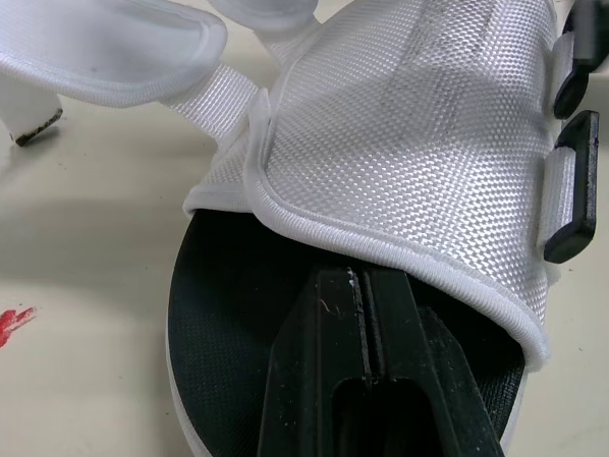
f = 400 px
Tell me the distance between the camera and the surface at (311, 298).

7 cm

What distance separates the surface at (378, 291) from the camera?

7 cm

What's the depth to the surface at (427, 283)?

8 cm

Need to know how much deeper the surface at (61, 329) is than the surface at (545, 419).

3 cm

please estimate depth for the surface at (365, 250)

8 cm

i need the depth for the surface at (71, 200)

16 cm

What distance separates the surface at (545, 419) from the surface at (61, 329)?

13 cm

